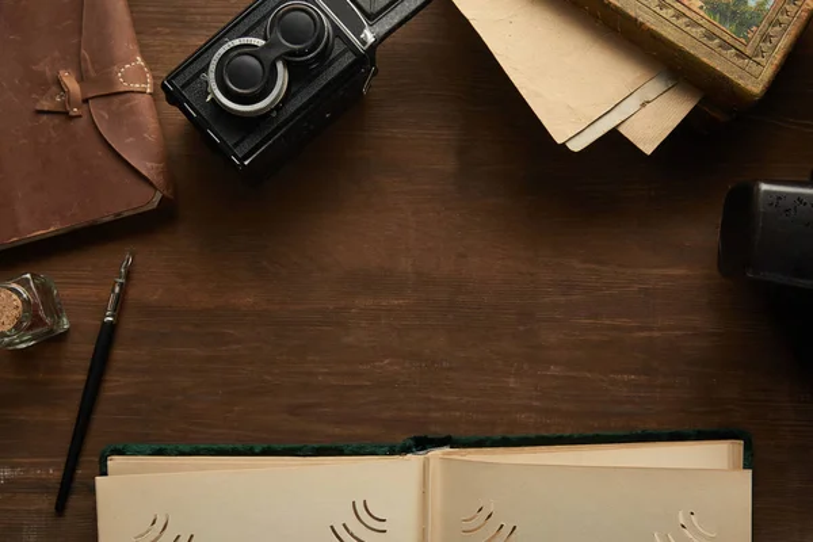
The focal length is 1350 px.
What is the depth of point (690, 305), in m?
0.85
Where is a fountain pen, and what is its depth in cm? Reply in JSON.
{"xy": [94, 380], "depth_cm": 83.2}
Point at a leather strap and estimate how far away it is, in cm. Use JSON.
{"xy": [95, 87], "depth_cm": 82.8}
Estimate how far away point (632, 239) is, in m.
0.85
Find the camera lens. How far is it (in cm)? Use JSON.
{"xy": [245, 79], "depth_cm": 77.8}
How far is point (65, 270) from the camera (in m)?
0.85
